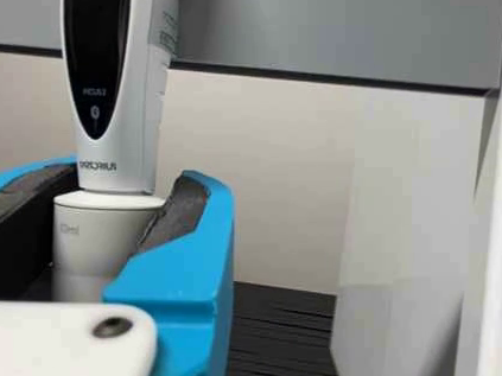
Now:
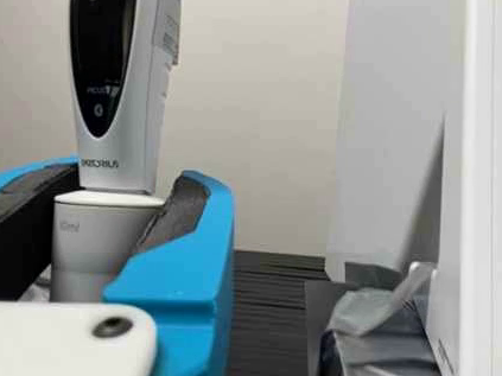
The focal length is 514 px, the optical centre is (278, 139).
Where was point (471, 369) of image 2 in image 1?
out of view
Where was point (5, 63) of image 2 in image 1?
[12, 72]
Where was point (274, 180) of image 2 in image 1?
[290, 205]
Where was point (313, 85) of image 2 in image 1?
[334, 106]
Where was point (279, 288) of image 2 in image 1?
[286, 346]
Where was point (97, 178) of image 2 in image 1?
moved
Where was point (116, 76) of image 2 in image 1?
moved
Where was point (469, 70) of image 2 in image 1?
out of view
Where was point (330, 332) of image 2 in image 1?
out of view
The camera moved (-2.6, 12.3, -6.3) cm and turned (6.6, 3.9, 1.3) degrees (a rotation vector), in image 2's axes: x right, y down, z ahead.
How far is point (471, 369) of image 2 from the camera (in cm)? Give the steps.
Match in image 1: out of view, so can't triangulate
Depth ≈ 18.9 cm
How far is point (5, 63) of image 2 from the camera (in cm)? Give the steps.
Match in image 1: (12, 72)
Lens distortion: small
Corrected for the turn = (12, 72) rotated by (-6.6, -3.9, -1.3) degrees = (-33, 137)
Shift in y = 137 - 63 = 74 px
Pixels from centre = 137 - 139 = -2 px
Depth = (focal length * move down - pixels from centre * move ahead) / shift = (514 * 12.3 - (-2) * (-6.3)) / 74 = (6322.2 - 12.6) / 74 = 6309.6 / 74 = 85.3 cm
